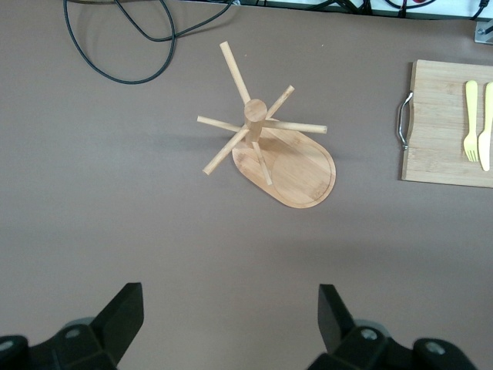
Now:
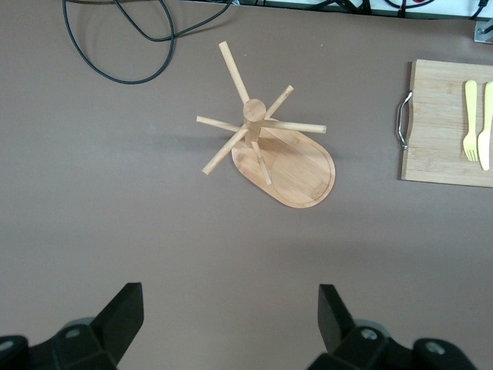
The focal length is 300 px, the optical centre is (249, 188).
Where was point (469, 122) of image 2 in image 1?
[470, 122]
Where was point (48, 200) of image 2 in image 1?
[49, 199]
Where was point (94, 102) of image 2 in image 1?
[95, 102]
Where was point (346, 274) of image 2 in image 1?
[346, 274]
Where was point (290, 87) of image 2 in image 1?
[291, 87]
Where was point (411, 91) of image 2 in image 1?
[412, 91]
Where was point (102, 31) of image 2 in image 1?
[103, 31]
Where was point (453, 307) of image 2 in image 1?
[453, 307]
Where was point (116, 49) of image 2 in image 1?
[117, 49]
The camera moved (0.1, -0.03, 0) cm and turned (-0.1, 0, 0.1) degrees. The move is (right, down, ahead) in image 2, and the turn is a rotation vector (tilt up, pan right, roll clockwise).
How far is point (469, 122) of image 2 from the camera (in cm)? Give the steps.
Same point in image 1: (470, 122)
Lens distortion: small
With the camera's turn undone = (470, 122) rotated by (0.1, 0, -0.1) degrees = (470, 121)
Disparity in x = 470 − 469 = 1 px, too small to triangulate
Depth by eye ≈ 58.6 cm
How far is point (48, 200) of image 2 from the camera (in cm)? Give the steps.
Same point in image 1: (49, 199)
Lens distortion: small
With the camera's turn undone = (49, 199) rotated by (0.1, 0, -0.1) degrees = (49, 199)
Disparity in x = 49 − 48 = 1 px, too small to triangulate
Depth by eye ≈ 59.8 cm
